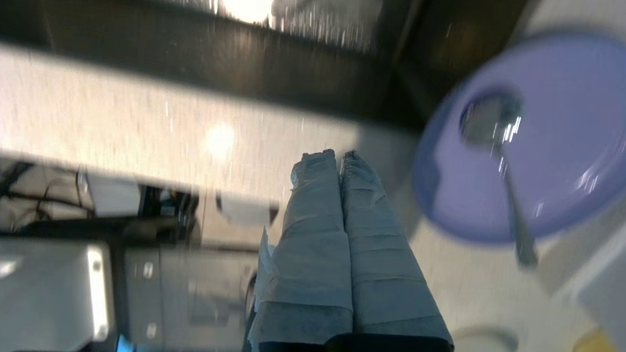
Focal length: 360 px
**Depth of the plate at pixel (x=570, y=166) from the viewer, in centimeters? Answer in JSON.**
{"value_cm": 33.3}

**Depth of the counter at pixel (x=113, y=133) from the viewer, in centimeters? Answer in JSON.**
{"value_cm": 29.1}

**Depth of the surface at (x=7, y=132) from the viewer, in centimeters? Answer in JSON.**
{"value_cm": 28.1}

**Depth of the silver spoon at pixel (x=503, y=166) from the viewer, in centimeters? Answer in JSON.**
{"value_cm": 33.3}

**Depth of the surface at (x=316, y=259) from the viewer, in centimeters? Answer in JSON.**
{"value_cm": 8.4}

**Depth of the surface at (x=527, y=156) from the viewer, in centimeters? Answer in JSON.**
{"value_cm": 33.0}

